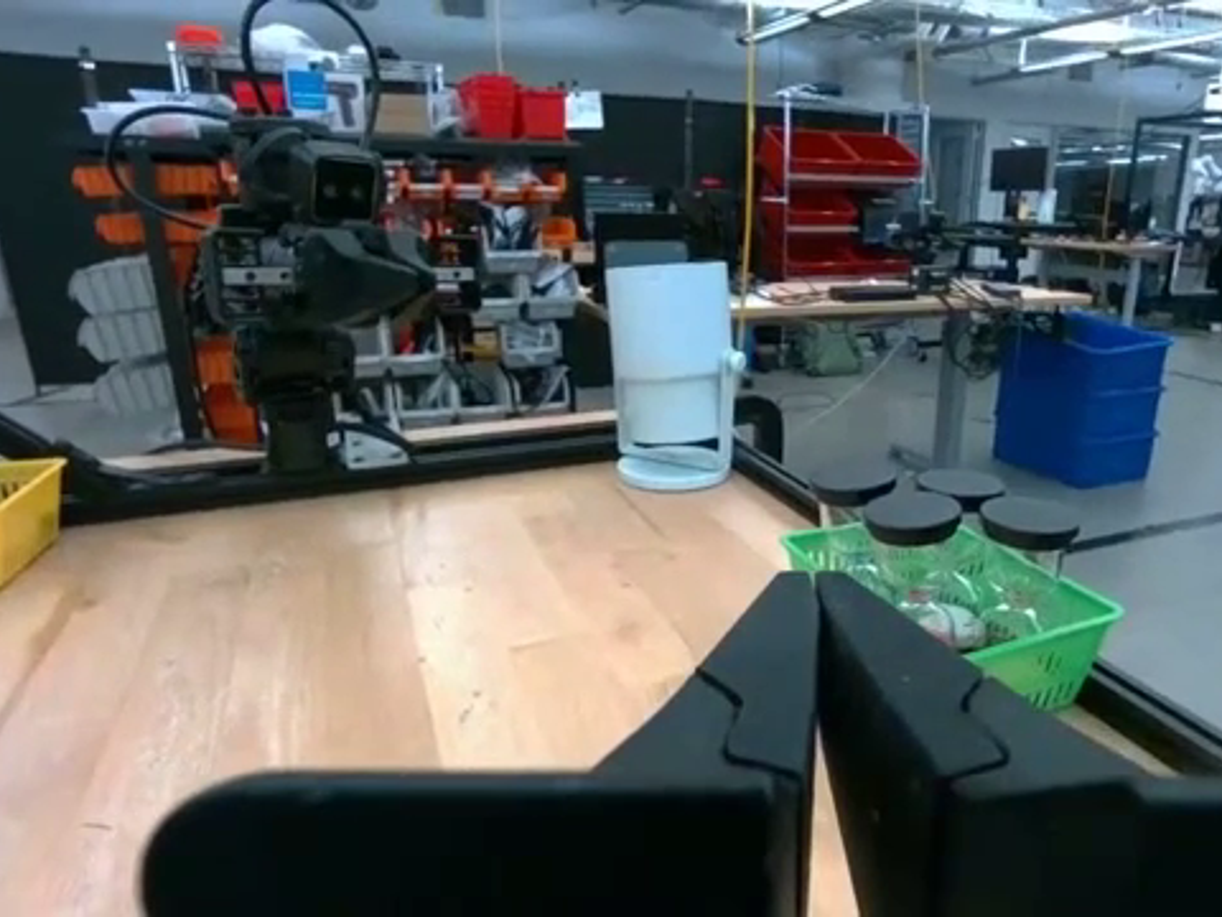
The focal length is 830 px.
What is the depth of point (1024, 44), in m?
4.843
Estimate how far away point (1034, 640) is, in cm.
37.4
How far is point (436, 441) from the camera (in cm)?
76.7
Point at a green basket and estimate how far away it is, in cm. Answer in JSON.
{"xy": [1039, 663], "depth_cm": 38.2}
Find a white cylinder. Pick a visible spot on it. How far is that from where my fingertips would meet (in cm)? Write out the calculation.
Where the fingertips would meet: pixel (812, 604), depth ≈ 10.9 cm
White cylinder: pixel (665, 296), depth ≈ 66.8 cm
Ahead = object depth - fingertip depth = 66.8 - 10.9 = 55.9 cm
Right of the fingertips ≈ -6.4 cm
Down from the fingertips ≈ -15.3 cm
Straight-line distance = √(ahead² + right² + down²) = √(55.9² + (-6.4)² + (-15.3)²) = 58.3 cm
